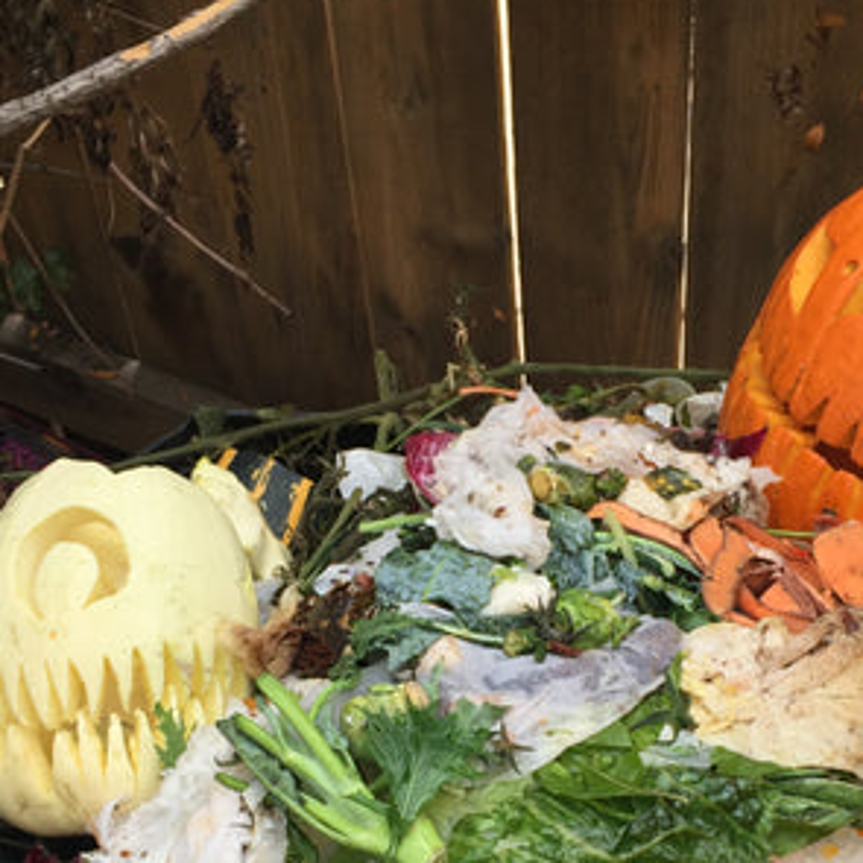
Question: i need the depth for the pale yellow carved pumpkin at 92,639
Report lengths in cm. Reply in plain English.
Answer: Measured from the camera, the pale yellow carved pumpkin at 92,639 is 113.7 cm away.

